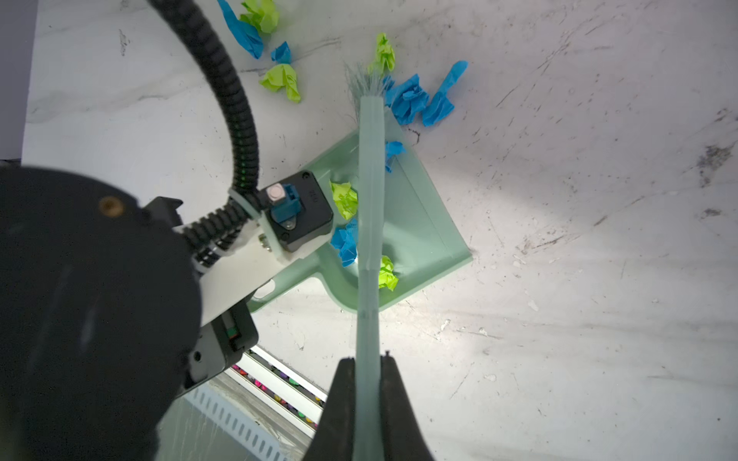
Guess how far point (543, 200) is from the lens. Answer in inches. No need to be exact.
Its depth is about 8 in.
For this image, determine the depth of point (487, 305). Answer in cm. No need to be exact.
Estimated at 23 cm.
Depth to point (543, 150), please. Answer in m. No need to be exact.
About 0.21 m from the camera.
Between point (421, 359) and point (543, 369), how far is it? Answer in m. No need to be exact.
That's roughly 0.10 m.
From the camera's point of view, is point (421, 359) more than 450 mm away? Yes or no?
no
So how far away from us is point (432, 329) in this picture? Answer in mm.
That's 246 mm.
